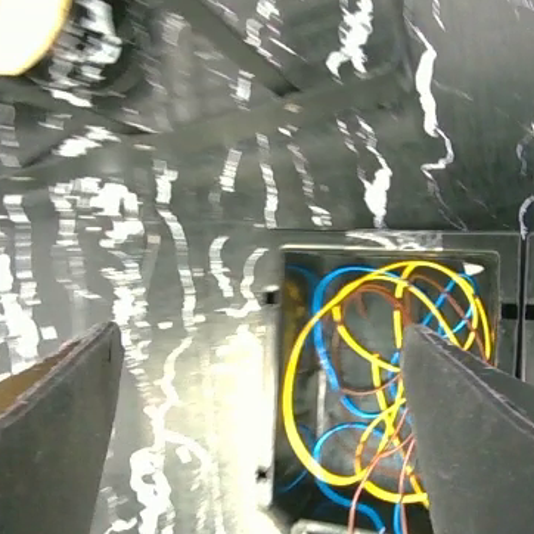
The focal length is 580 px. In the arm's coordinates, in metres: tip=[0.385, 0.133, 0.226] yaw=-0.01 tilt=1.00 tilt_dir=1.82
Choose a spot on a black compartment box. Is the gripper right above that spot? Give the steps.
Black compartment box: pixel (292, 499)
Going straight down, the gripper lands at: (397, 319)
Error right in the picture: about -0.054 m
Error up in the picture: about -0.099 m
Picture right, in the arm's axes = (cos(yaw), sin(yaw)) = (cos(-0.01), sin(-0.01)) = (1.000, -0.010)
Picture up, in the arm's axes = (-sin(yaw), cos(yaw)) = (0.010, 1.000)
Move = error right * picture right + error up * picture up = -0.054 * (1.000, -0.010) + (-0.099) * (0.010, 1.000) = (-0.055, -0.098) m
Goal = tip + move = (0.385, 0.133) + (-0.055, -0.098) = (0.330, 0.035) m
Distance to move = sqrt((-0.055)^2 + (-0.098)^2) = 0.112 m
Lined up (within 0.02 m)? 0.112 >= 0.02, so no
